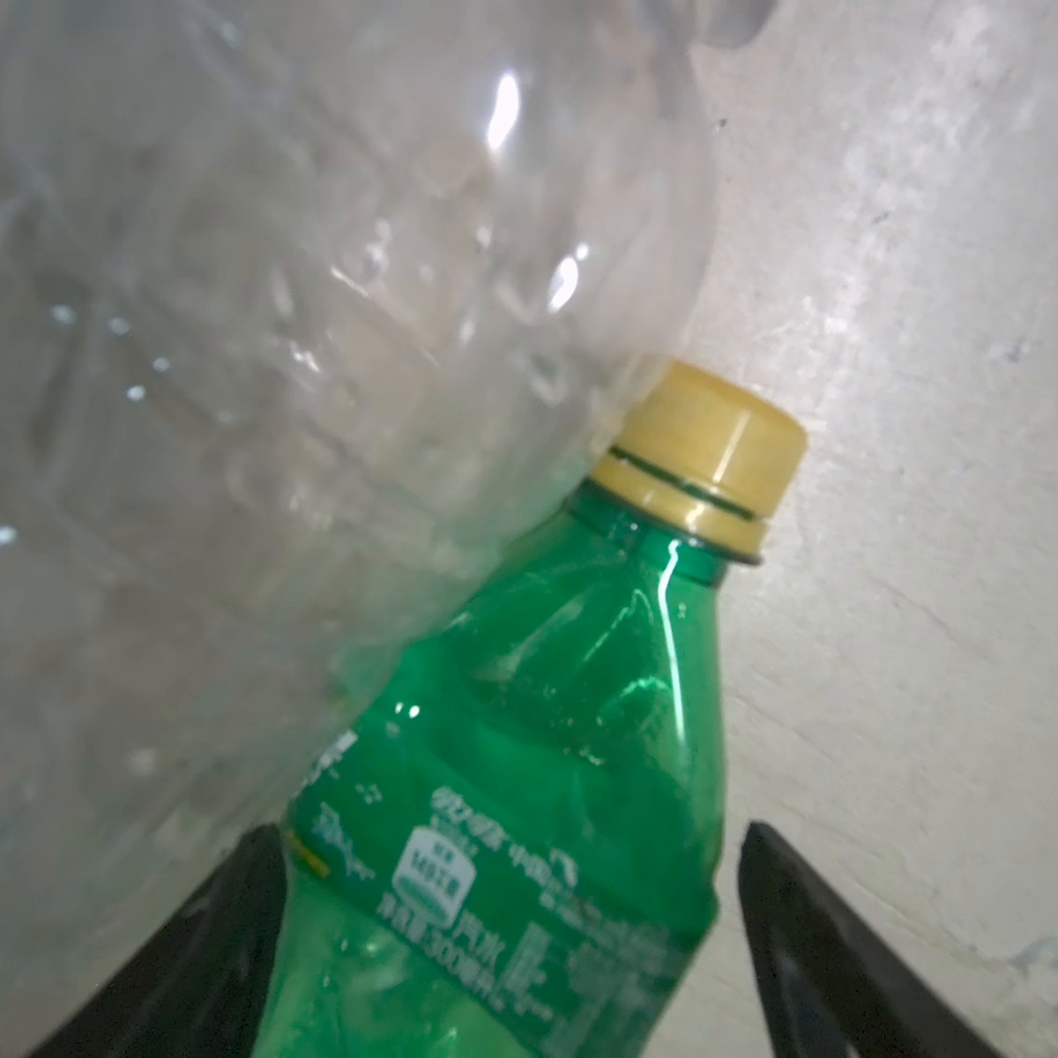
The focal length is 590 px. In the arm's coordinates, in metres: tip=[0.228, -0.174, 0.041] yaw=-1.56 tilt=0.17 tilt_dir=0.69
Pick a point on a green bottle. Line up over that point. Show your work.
Green bottle: pixel (504, 828)
Spot straight below the gripper: (505, 853)
Offset right in the picture ≈ 0.000 m
Offset up in the picture ≈ 0.013 m
Picture right, in the arm's axes = (cos(yaw), sin(yaw)) = (cos(-1.56), sin(-1.56)) = (0.011, -1.000)
Picture up, in the arm's axes = (-sin(yaw), cos(yaw)) = (1.000, 0.011)
Move = offset right × picture right + offset up × picture up = 0.000 × (0.011, -1.000) + 0.013 × (1.000, 0.011) = (0.013, 0.000) m
Target = tip + move = (0.228, -0.174) + (0.013, 0.000) = (0.241, -0.174) m
Length of the move = √(0.013² + 0.000²) = 0.013 m
Lined up before moving (within 0.02 m)? 0.013 < 0.02, so yes
